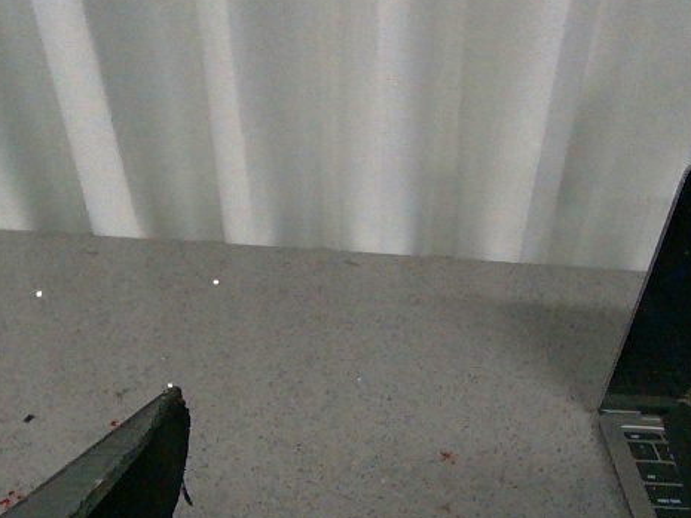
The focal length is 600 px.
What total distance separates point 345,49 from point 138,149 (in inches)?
9.53

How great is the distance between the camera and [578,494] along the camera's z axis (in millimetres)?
370

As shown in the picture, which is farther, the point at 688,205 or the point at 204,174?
the point at 204,174

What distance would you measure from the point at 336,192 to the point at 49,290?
29.6cm

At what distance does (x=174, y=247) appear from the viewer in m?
0.657

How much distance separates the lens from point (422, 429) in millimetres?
420

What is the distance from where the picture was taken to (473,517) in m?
0.355

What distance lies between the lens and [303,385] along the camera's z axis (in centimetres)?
46.1

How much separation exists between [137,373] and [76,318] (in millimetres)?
106

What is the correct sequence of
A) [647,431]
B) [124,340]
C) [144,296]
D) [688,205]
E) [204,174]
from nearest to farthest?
[688,205] → [647,431] → [124,340] → [144,296] → [204,174]

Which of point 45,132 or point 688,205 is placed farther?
point 45,132

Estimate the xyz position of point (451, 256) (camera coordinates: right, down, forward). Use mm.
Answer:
(117, -3, 652)

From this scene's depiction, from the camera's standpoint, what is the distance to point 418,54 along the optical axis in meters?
0.547

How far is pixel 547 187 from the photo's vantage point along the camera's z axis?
1.952 ft

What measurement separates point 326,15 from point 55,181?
1.190ft

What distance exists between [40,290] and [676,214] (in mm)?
540

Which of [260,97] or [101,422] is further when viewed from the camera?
[260,97]

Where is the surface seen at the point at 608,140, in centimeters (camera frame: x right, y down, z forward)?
(26.2, -11.8, 58.1)

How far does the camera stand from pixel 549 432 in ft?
1.375

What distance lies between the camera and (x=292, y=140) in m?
0.616

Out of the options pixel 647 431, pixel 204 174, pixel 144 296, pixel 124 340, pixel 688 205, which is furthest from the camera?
pixel 204 174

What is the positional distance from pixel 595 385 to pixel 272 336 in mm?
272

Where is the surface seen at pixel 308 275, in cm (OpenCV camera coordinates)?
(-3.7, 1.7, 60.7)
